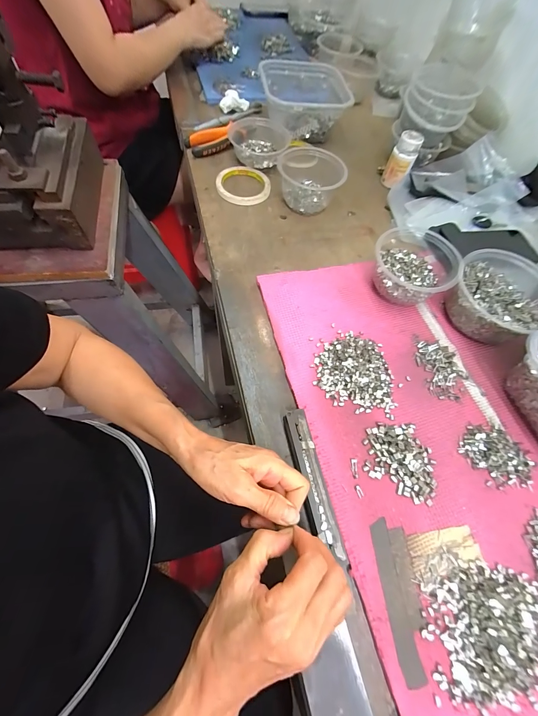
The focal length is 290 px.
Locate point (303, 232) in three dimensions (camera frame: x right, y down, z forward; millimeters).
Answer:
(59, -216, 493)

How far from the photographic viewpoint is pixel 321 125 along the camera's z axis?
57.8 centimetres

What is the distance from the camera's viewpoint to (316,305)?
1.360ft

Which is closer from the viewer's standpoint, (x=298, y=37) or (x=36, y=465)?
(x=36, y=465)

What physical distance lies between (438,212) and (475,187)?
4.83 inches

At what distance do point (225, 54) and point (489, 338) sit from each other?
0.879 meters

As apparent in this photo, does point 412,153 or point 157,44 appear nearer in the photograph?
point 412,153

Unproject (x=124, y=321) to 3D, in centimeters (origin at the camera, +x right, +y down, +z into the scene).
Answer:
(-29.0, -7.4, 58.0)

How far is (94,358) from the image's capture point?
31.9cm

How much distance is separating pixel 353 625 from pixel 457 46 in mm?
920

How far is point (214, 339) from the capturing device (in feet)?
3.816

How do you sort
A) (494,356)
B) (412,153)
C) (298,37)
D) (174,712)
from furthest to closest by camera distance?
(298,37) → (412,153) → (494,356) → (174,712)

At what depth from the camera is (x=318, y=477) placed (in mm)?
296

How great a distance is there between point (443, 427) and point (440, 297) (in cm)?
19.8

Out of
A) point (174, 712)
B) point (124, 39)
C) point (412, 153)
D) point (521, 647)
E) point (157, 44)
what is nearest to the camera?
point (174, 712)

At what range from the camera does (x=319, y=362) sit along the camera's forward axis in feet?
1.218

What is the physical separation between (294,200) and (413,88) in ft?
0.884

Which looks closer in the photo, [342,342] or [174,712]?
[174,712]

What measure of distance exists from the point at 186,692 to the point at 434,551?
0.244m

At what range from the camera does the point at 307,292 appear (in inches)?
16.61

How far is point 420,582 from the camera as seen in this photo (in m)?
0.278

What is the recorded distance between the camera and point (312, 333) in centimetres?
39.3

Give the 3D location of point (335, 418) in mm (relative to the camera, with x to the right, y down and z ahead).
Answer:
(79, 72, 345)
